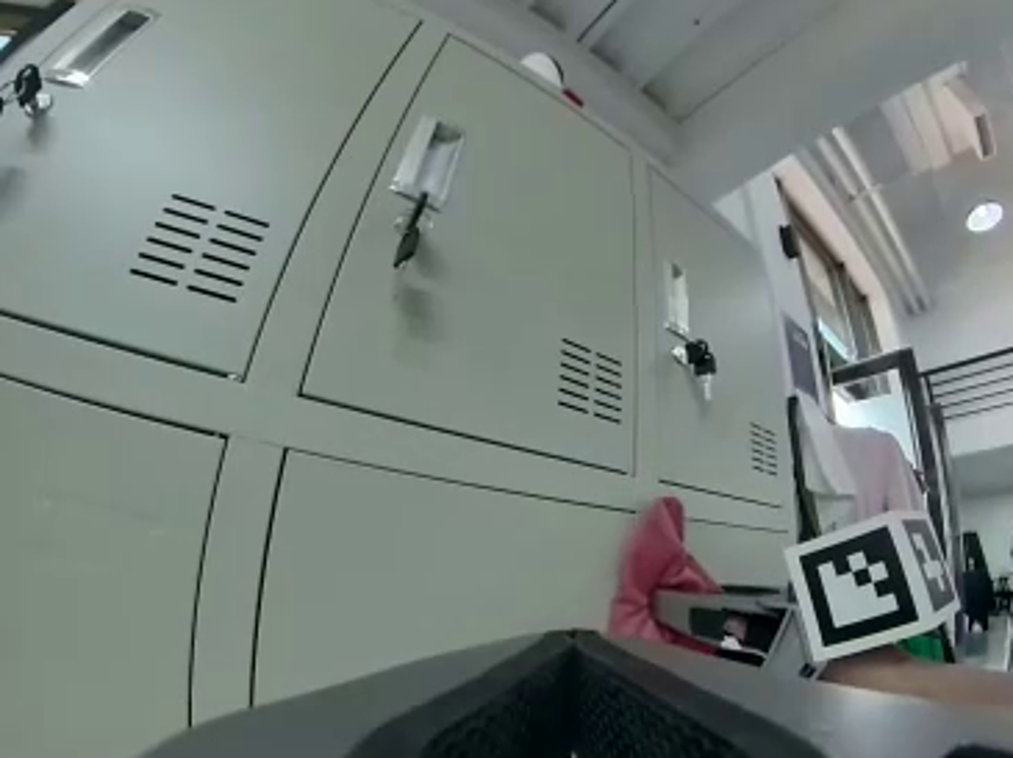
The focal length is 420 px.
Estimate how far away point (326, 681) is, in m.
0.188
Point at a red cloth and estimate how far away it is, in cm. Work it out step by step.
Pixel: (656, 559)
Edges: (622, 562), (712, 579)
Span in the image = sqrt((712 - 622)^2 + (579 - 562)^2) = 92 px
Physical span ≈ 7.3 cm
Distance from the camera = focal length * physical span / span in the image = 420 * 7.3 / 92 = 33.3 cm
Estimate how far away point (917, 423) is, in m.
2.321
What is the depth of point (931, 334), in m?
3.779
